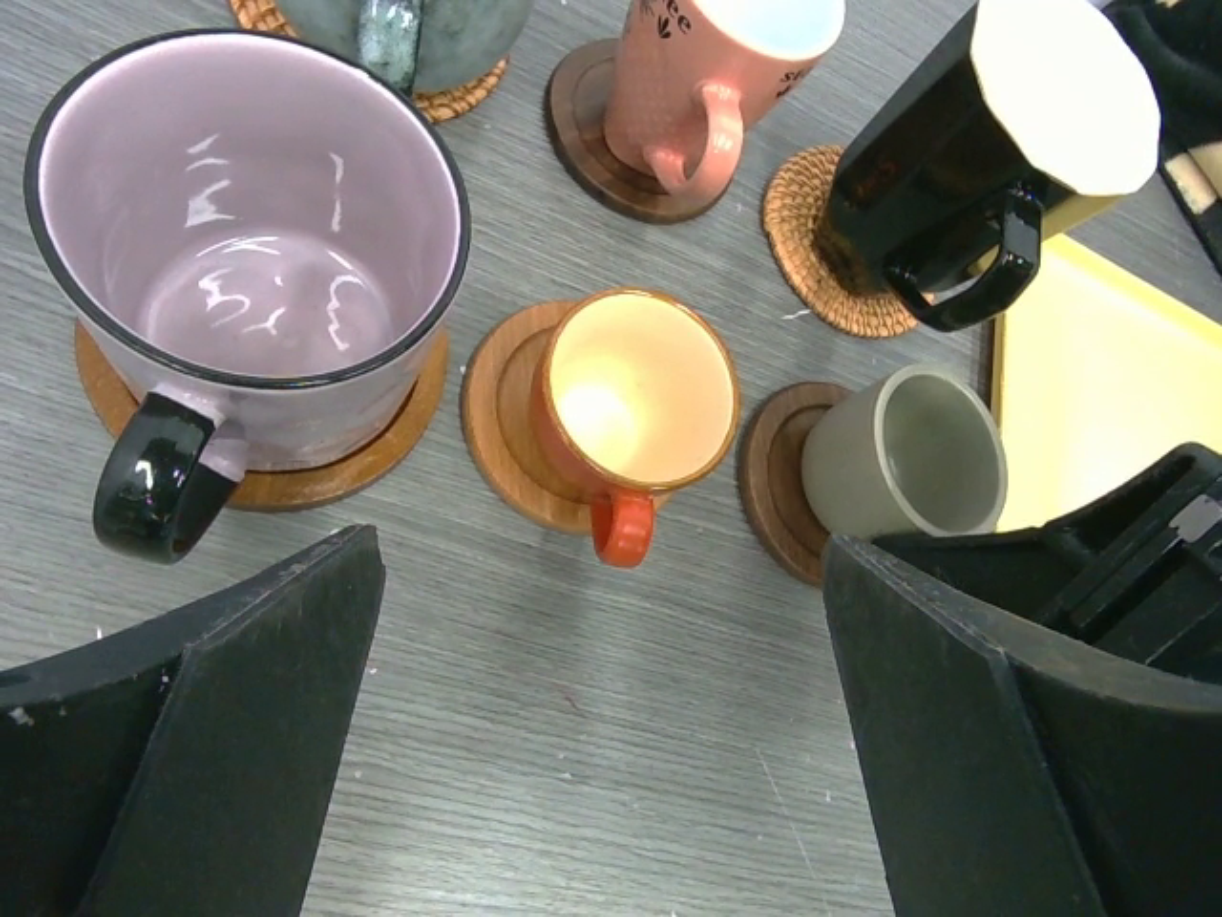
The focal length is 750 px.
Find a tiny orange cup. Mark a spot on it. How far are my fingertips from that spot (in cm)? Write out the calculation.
Where the fingertips would meet: pixel (599, 546), depth: about 14.9 cm
Tiny orange cup: pixel (634, 392), depth: about 22.6 cm
Forward = object depth - fingertip depth = 22.6 - 14.9 = 7.7 cm
Right of the fingertips: about 0.9 cm
Down from the fingertips: about -3.7 cm
Distance = sqrt(forward^2 + right^2 + down^2) = sqrt(7.7^2 + 0.9^2 + (-3.7)^2) = 8.6 cm
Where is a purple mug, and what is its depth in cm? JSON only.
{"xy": [249, 211], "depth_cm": 21.6}
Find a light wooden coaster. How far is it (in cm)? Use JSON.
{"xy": [264, 491], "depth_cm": 22.5}
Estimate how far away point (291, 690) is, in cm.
10.7
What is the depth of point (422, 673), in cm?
23.8
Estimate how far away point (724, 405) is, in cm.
23.5
